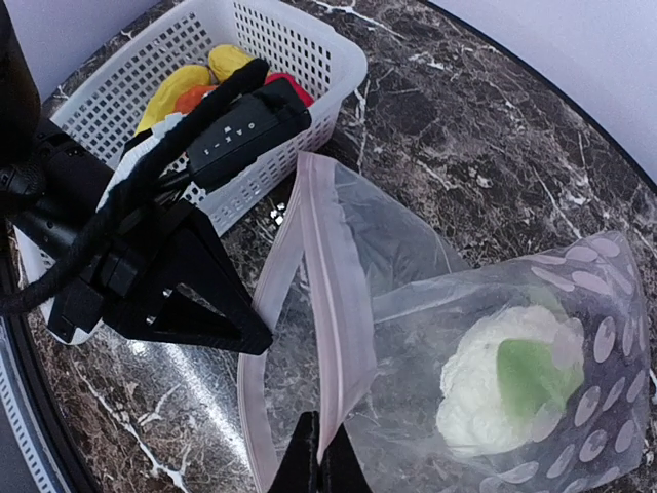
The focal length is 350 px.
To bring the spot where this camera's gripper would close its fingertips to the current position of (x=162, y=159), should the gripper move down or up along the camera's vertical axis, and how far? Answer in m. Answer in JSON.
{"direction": "up", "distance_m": 0.083}

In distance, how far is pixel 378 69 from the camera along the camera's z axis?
1.216 feet

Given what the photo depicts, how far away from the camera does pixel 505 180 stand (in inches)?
12.13

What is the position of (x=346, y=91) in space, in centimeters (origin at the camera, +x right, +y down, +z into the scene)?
(2.0, -11.4, 24.2)

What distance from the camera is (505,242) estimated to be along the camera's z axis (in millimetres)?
292

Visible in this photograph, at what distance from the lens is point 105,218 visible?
113 mm

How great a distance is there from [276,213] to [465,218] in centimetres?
17.9

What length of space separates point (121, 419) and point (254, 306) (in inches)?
10.29

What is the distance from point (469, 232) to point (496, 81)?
19.5 centimetres

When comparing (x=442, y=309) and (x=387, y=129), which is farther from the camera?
(x=387, y=129)

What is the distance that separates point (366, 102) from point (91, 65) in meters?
0.521

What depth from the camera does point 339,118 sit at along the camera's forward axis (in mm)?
357

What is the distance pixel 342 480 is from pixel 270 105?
0.399ft

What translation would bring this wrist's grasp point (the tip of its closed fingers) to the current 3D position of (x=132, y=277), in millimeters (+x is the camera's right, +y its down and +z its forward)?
(-72, -40, 29)

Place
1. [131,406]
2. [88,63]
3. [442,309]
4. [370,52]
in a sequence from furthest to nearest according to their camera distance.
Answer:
[88,63] → [370,52] → [131,406] → [442,309]

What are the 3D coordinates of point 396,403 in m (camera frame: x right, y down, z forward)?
(0.058, 0.117, 0.242)

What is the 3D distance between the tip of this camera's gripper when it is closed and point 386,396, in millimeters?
170

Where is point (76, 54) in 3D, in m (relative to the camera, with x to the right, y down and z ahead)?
(-0.471, -0.372, 0.500)

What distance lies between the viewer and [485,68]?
0.349 metres

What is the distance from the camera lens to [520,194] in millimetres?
301

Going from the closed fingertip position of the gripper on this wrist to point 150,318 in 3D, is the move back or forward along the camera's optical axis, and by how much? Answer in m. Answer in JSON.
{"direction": "forward", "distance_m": 0.065}

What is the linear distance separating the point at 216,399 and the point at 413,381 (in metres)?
0.178

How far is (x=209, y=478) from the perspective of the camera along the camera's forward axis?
273mm

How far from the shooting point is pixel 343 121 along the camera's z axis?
13.99 inches

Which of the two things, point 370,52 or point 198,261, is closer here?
point 198,261

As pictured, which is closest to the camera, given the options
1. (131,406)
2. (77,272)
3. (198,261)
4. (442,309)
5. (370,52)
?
(77,272)
